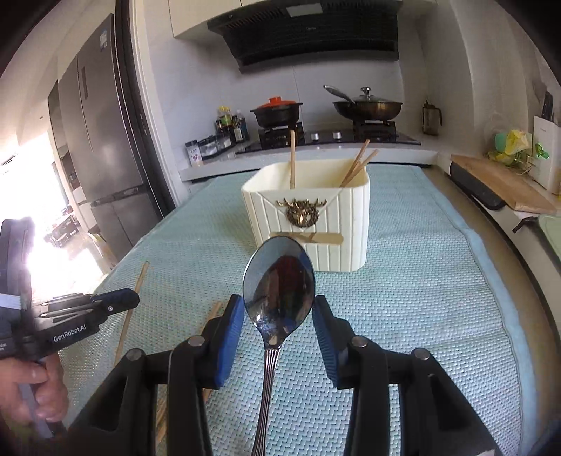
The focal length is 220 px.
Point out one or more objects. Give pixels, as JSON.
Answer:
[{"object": "metal spoon", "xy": [278, 287]}, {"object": "wooden cutting board", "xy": [504, 182]}, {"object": "fridge", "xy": [101, 148]}]

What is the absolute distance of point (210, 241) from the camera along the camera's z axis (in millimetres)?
413

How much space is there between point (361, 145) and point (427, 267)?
531 mm

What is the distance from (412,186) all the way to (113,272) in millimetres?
767

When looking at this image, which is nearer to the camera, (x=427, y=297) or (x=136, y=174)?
(x=427, y=297)

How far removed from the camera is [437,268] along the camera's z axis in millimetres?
249

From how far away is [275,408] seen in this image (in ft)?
0.514

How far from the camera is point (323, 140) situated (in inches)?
28.99

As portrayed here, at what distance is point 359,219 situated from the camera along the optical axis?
235 mm

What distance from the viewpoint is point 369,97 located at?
694 millimetres

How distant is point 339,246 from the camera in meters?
0.259

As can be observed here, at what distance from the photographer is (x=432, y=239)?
0.290 m

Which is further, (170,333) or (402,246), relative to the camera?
(402,246)

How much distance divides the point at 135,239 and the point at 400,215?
4.409 feet

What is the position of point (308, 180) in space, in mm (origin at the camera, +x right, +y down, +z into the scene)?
(51, -102, 342)

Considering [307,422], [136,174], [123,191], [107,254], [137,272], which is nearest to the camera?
[307,422]

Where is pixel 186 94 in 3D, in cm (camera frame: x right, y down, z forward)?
(-43.9, -71.4, 79.0)

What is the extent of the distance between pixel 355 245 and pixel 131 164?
1028mm
